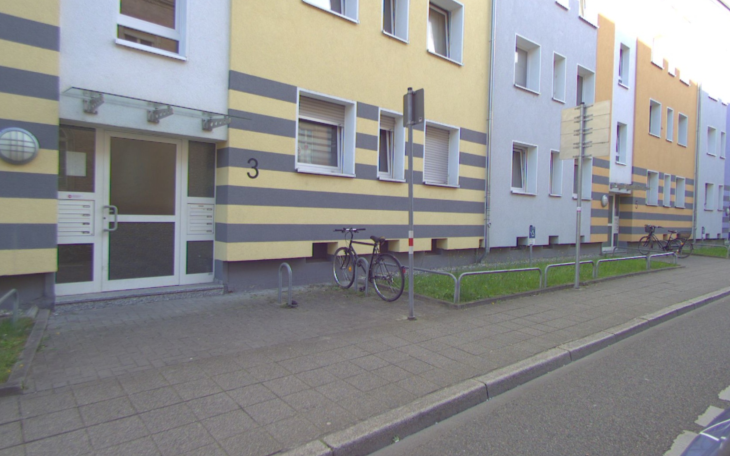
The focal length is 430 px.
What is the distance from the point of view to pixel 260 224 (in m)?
6.87

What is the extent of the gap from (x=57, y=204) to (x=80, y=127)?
1099 mm

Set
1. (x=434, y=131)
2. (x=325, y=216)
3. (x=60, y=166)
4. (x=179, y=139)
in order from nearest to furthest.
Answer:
1. (x=60, y=166)
2. (x=179, y=139)
3. (x=325, y=216)
4. (x=434, y=131)

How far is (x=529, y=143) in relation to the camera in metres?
12.3

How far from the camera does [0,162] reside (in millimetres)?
4774

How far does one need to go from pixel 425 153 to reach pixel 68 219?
685 centimetres

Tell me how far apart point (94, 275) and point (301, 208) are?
3.12 metres

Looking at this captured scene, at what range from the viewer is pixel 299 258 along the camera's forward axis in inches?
298

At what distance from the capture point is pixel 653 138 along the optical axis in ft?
56.9

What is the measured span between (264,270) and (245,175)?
151 centimetres

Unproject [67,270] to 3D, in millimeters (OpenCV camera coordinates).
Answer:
(-3837, 528, 5605)

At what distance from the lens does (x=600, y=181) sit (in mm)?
14730

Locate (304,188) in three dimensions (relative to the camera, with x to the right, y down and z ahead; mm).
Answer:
(-1037, -647, 7384)

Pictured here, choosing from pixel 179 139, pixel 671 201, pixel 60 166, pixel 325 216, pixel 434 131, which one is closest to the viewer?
pixel 60 166

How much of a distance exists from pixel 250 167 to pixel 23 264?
306 cm

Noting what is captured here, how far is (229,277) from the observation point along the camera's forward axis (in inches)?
264

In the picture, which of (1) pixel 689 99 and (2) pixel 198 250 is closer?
(2) pixel 198 250

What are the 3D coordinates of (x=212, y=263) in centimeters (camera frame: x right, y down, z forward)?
(-240, 53, 686)

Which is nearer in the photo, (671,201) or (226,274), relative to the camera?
(226,274)

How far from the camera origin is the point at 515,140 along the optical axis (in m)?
11.9

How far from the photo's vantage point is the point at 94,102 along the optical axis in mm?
5286

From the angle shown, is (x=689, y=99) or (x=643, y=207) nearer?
(x=643, y=207)

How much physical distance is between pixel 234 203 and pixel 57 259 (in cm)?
230
